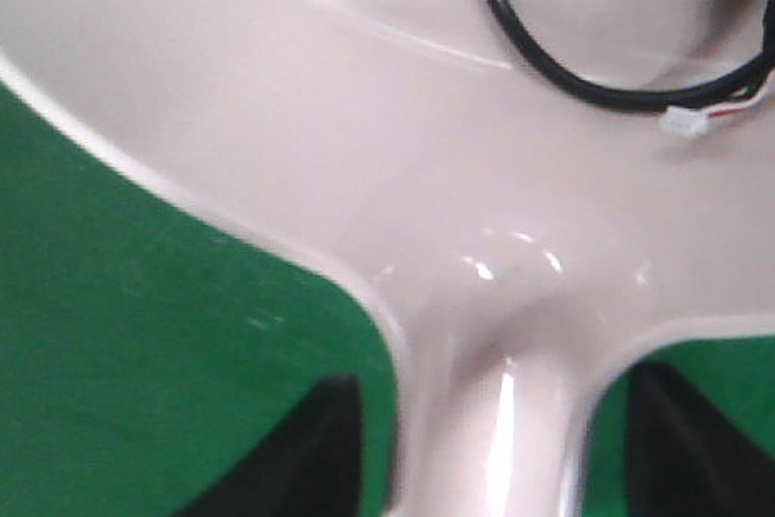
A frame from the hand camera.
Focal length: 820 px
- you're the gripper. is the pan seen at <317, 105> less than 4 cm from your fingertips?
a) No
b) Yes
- a
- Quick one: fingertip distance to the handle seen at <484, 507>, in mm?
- 11 mm.
